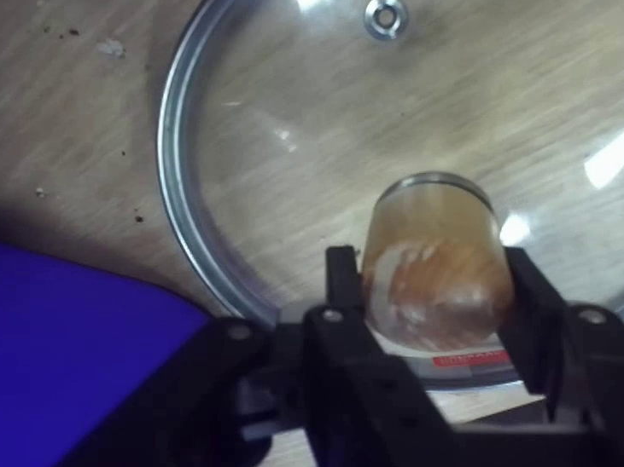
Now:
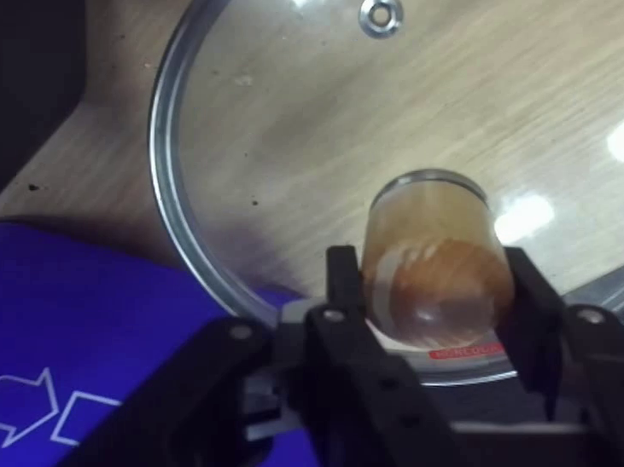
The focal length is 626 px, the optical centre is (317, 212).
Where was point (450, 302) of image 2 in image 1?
moved
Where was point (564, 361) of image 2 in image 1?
on the gripper
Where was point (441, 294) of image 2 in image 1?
moved
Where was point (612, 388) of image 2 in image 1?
on the gripper
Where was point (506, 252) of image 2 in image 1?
on the gripper
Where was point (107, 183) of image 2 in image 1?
out of view
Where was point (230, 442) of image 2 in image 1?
on the gripper
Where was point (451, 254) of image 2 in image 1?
moved
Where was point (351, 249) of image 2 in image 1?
on the gripper
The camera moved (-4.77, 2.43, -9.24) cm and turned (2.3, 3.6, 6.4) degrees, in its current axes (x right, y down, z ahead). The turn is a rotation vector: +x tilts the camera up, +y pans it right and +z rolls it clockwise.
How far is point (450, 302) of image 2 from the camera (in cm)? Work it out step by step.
Match in image 1: it moved, so can't triangulate
Depth by eye ≈ 14.6 cm
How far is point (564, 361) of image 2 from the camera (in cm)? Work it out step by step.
Match in image 1: it moves with the camera, so can't triangulate
Depth by eye ≈ 11.9 cm
